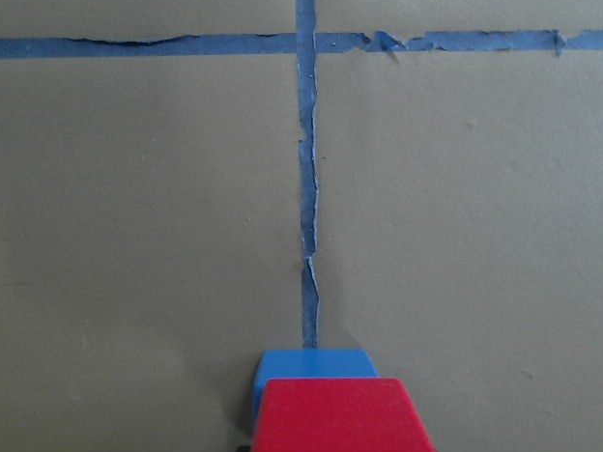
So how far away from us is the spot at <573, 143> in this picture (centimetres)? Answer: 22.1 centimetres
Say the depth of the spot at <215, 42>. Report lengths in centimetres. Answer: 21.9 centimetres
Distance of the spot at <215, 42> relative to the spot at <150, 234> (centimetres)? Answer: 9.8 centimetres
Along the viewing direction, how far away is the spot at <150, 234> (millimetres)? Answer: 218 millimetres
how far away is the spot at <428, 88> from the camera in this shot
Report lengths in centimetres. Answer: 22.0 centimetres
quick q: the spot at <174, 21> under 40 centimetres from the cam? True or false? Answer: true
